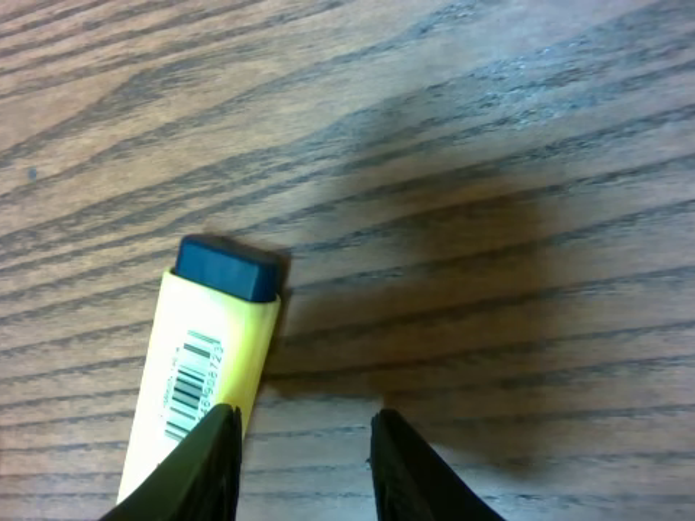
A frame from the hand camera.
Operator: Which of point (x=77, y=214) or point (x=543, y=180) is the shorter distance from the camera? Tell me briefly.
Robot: I'd say point (x=543, y=180).
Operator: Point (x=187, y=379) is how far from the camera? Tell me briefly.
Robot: Depth: 99mm.
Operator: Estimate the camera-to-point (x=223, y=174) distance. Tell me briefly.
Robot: It's roughly 104mm from the lens.
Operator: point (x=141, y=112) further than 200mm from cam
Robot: No
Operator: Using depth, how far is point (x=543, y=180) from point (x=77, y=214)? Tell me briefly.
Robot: 108mm
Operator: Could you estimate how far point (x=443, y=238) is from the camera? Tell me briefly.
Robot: Maybe 96mm.
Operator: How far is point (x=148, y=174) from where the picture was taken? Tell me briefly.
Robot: The camera is 108mm from point (x=148, y=174).
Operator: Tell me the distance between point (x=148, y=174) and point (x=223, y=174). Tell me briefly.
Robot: It's about 20mm.
